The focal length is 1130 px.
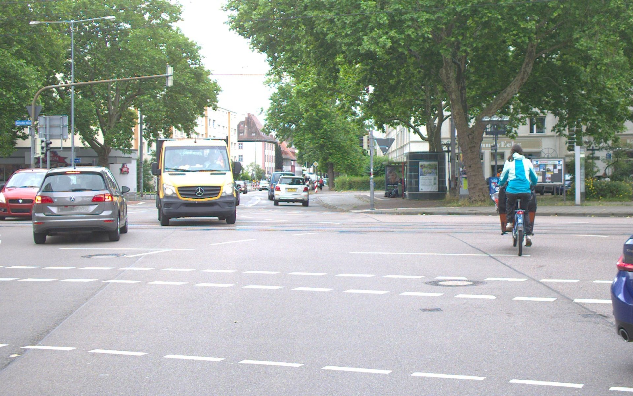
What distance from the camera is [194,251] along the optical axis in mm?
20580

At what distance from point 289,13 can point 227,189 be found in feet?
70.5

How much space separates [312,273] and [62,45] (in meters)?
57.6

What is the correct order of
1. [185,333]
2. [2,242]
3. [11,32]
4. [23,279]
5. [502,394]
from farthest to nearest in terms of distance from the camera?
1. [11,32]
2. [2,242]
3. [23,279]
4. [185,333]
5. [502,394]

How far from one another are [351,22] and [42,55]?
31.2m

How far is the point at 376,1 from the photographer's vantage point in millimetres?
45047

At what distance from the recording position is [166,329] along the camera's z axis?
428 inches

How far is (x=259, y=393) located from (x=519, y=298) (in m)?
5.89

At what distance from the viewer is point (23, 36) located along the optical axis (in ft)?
224

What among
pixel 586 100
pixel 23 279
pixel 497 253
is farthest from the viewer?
pixel 586 100

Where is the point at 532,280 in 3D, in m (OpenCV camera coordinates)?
(2.90, 1.14, 15.00)

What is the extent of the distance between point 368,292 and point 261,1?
116ft

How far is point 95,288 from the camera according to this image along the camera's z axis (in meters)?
14.5

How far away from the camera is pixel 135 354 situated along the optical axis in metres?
9.50

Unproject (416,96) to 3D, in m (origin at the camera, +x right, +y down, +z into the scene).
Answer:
(6.77, -6.42, 75.22)

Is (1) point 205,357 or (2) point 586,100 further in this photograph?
(2) point 586,100

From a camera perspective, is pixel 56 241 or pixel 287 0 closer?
pixel 56 241

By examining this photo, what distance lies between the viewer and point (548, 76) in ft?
186

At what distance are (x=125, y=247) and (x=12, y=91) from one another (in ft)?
150

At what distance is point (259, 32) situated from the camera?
48150 mm

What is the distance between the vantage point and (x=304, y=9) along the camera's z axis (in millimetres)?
47871

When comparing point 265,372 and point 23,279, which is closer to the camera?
point 265,372

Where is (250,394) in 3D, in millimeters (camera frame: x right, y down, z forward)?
(-449, 1395, 7912)
